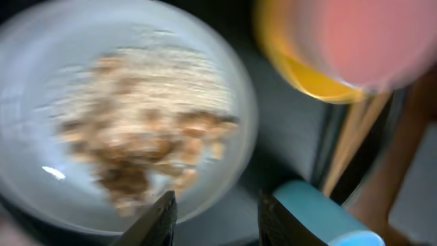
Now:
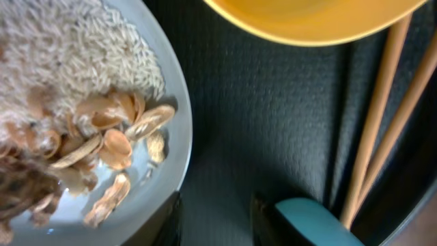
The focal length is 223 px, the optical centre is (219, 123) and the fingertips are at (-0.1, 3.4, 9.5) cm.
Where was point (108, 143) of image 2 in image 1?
[188, 147]
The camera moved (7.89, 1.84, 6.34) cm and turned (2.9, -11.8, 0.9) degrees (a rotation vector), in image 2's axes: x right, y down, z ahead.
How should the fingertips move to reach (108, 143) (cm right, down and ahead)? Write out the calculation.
Same point in image 1: (188, 147)
Lens distortion: small
Corrected for the turn = (188, 147) rotated by (-2.9, 11.8, -0.9) degrees = (235, 158)
Parallax in x = 235 - 108 = 127 px
Pixels from centre = 235 - 219 = 16 px
Depth = (focal length · move right - pixels from centre · move ahead) / parallax = (223 · 7.89 - 16 · 6.34) / 127 = (1759.47 - 101.44) / 127 = 1658.03 / 127 = 13.1 cm
Right of the camera = (x - centre x) · depth / focal length = (108 - 219) · 13.1 / 223 = -6.5 cm
Down from the camera = (y - centre y) · depth / focal length = (143 - 123) · 13.1 / 223 = 1.2 cm
From the fingertips = (right, down, depth) - fingertips = (-6.5, 1.2, 13.1) - (-0.1, 3.4, 9.5) = (-6.4, -2.2, 3.6) cm
Between the fingers? no
